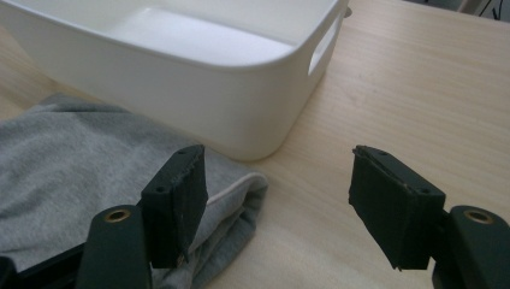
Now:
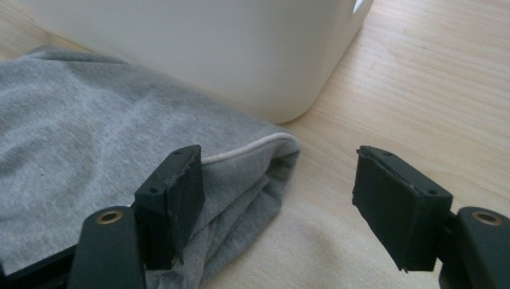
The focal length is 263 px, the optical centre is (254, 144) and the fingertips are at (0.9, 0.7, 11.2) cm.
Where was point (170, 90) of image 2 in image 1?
[163, 137]
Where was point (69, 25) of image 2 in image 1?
[75, 77]
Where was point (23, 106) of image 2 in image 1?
[40, 153]
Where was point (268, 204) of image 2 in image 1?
[245, 228]
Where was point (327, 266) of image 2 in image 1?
[293, 278]
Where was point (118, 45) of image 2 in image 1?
[118, 95]
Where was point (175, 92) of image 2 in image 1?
[167, 138]
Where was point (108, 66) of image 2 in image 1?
[111, 116]
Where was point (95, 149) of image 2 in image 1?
[100, 187]
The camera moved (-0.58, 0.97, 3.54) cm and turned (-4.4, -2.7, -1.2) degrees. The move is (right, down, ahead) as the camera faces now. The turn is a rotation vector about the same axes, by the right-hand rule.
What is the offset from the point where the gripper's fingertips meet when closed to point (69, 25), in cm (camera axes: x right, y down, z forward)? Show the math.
Same point in image 1: (75, 77)
Lens distortion: small
Corrected for the turn = (75, 77) rotated by (4.4, 2.7, 1.2) degrees = (90, 54)
Disparity in y = 54 - 25 = 29 px
Pixels from centre = 54 - 144 = -90 px
Depth = (focal length * move down - pixels from centre * move ahead) / disparity = (263 * 0.97 - (-90) * 3.54) / 29 = (255.11 - (-318.6)) / 29 = 573.71 / 29 = 19.8 cm
Right of the camera: about -14.2 cm
Down from the camera: about -9.0 cm
Offset = (right, down, depth) - fingertips = (-14.2, -9.0, 19.8) - (0.9, 0.7, 11.2) = (-15.1, -9.7, 8.6) cm
Between the fingers? no
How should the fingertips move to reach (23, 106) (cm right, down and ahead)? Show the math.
Same point in image 1: (40, 153)
Lens distortion: small
Corrected for the turn = (40, 153) rotated by (4.4, 2.7, 1.2) degrees = (60, 129)
Disparity in x = 60 - 23 = 37 px
Pixels from centre = 60 - 254 = -194 px
Depth = (focal length * move right - pixels from centre * move ahead) / disparity = (263 * (-0.58) - (-194) * 3.54) / 37 = (-152.54 - (-686.76)) / 37 = 534.22 / 37 = 14.4 cm
Right of the camera: about -12.8 cm
Down from the camera: about -2.1 cm
Offset = (right, down, depth) - fingertips = (-12.8, -2.1, 14.4) - (0.9, 0.7, 11.2) = (-13.7, -2.8, 3.2) cm
Between the fingers? no
